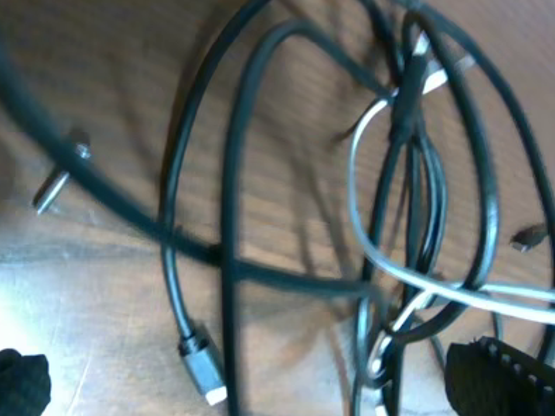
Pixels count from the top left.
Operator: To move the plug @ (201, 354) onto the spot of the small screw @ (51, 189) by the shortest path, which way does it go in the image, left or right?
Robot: Left.
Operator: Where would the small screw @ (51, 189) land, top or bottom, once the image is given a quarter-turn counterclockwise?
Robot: Bottom.
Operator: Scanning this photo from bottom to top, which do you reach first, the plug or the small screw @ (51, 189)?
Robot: The plug.
